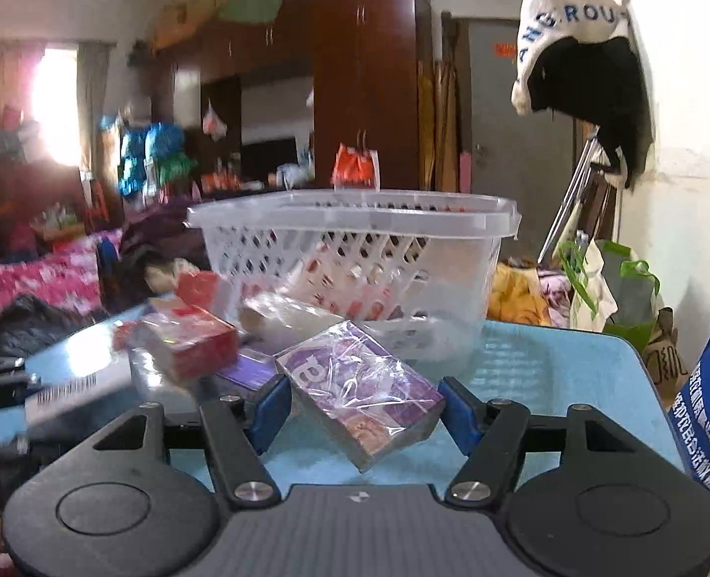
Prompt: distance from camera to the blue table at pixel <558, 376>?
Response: approx. 26.0 centimeters

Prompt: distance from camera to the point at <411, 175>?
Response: approx. 240.1 centimeters

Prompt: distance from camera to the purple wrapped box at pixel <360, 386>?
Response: approx. 12.9 centimeters

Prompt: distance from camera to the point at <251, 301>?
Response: approx. 28.6 centimeters

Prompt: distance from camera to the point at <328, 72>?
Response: approx. 235.3 centimeters

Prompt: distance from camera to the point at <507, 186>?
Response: approx. 247.1 centimeters

